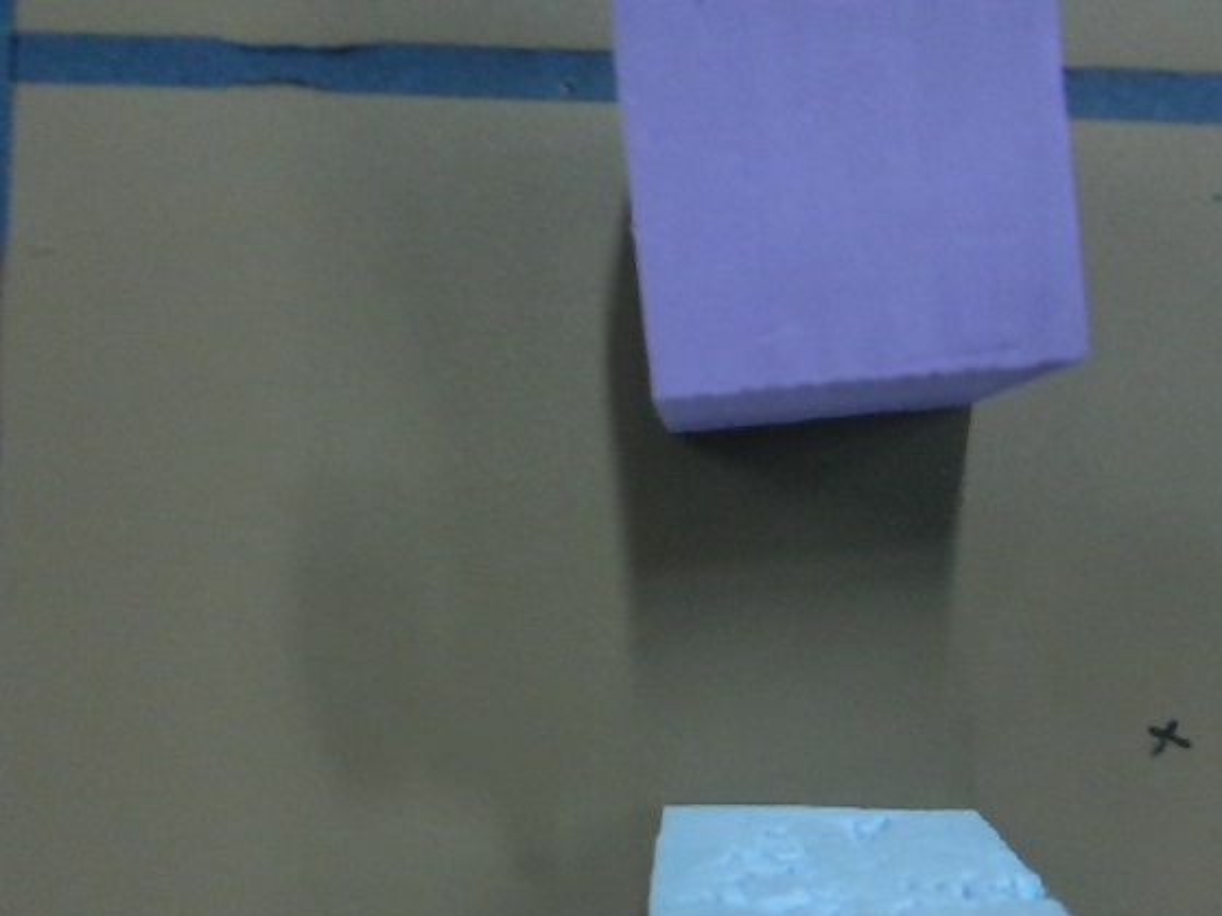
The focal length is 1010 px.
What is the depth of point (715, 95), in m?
0.136
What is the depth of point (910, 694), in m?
0.198
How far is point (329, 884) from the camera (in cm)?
19.8
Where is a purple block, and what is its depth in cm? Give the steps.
Pixel: (858, 224)
Opposite edges: (636, 217), (1071, 176)
Apparent size = √((1071 - 636)² + (217 - 176)²) = 437 px
Real size ≈ 5.9 cm
Depth = focal length · real size / apparent size = 1010 · 5.9 / 437 = 13.6 cm
